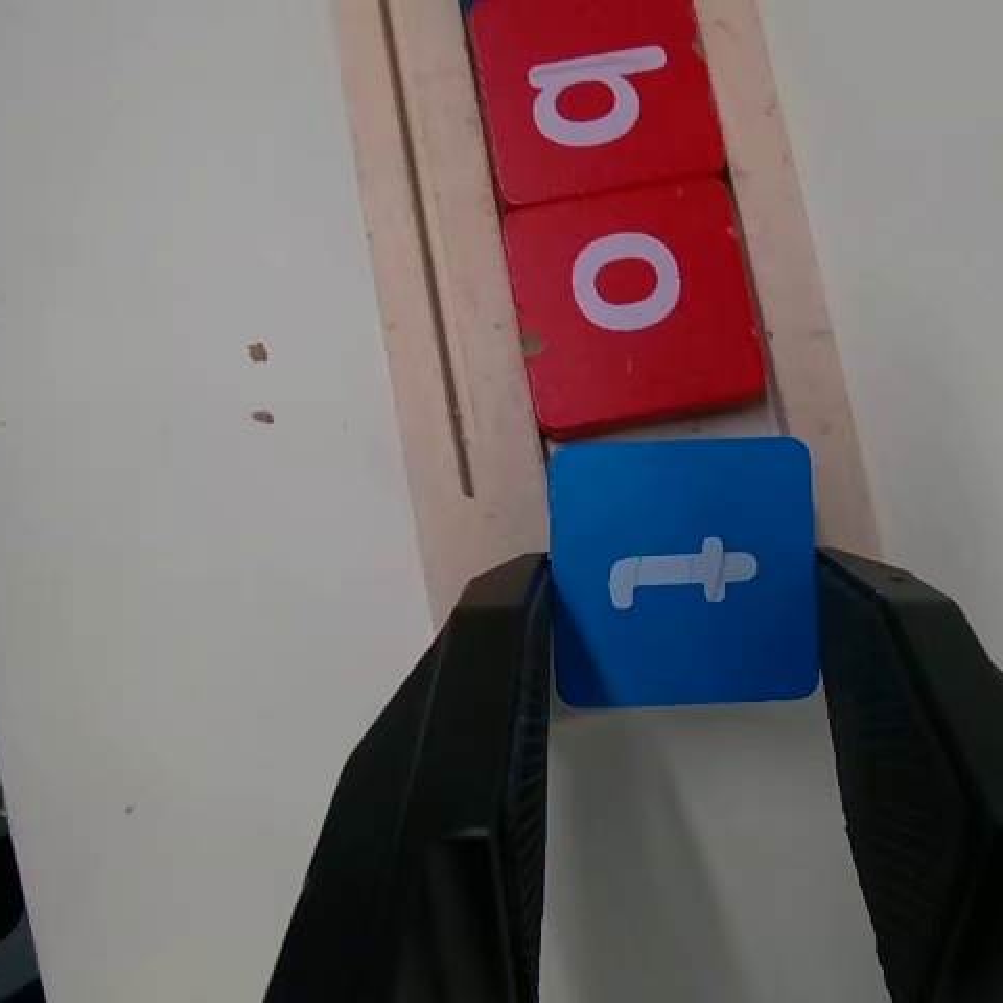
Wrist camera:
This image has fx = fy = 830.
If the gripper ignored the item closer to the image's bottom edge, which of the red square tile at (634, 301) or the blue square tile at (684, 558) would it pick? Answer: the red square tile
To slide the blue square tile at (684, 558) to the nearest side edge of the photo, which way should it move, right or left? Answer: right
